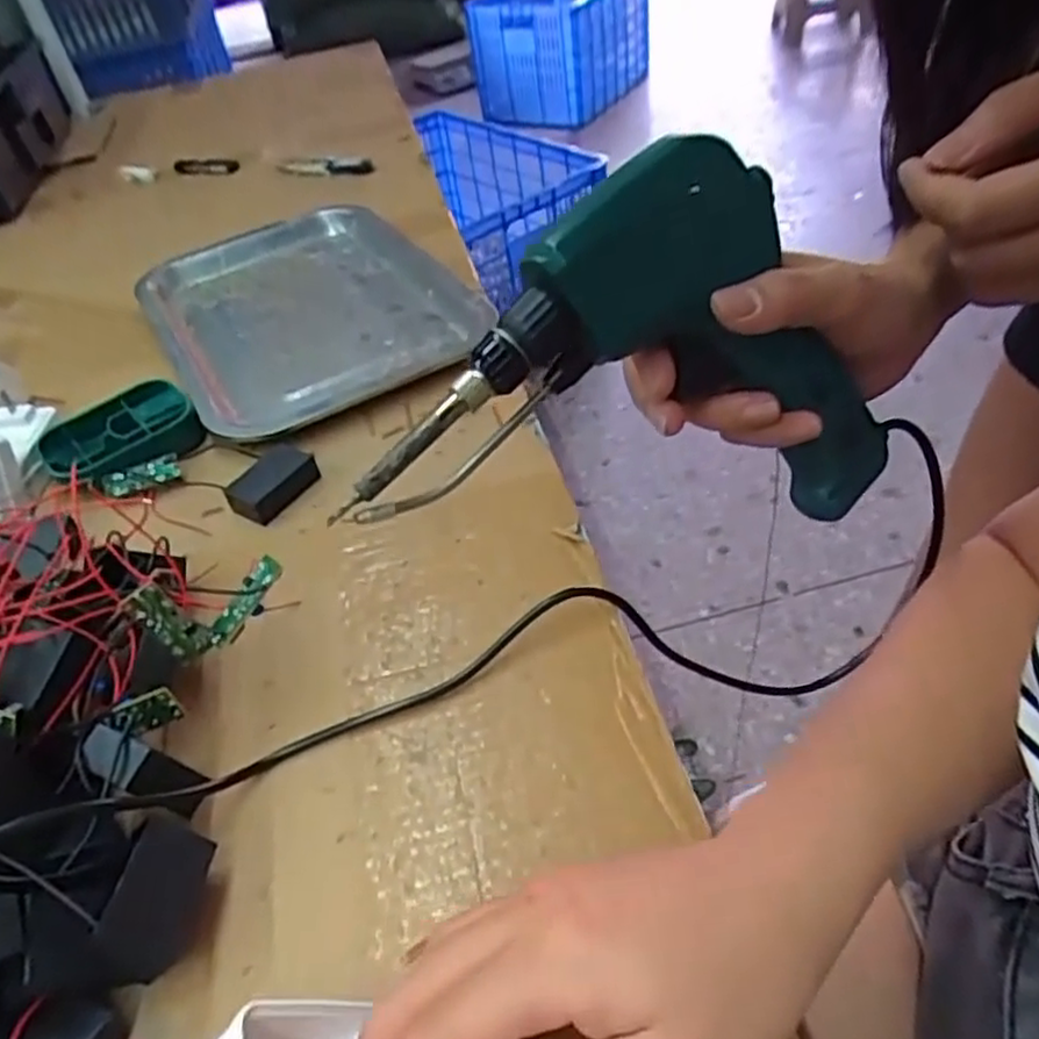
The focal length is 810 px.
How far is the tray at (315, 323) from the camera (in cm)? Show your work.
Opposite edges: (199, 416), (486, 295)
True size ~ 23.9 cm
Apparent size = sqrt((486 - 199)**2 + (416 - 295)**2) = 311 px
Distance = focal length * true size / apparent size = 810 * 23.9 / 311 = 62.2 cm
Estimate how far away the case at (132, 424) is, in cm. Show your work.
Opposite edges: (49, 472), (192, 404)
True size ~ 10.0 cm
Apparent size = sqrt((192 - 49)**2 + (472 - 404)**2) = 158 px
Distance = focal length * true size / apparent size = 810 * 10.0 / 158 = 51.3 cm
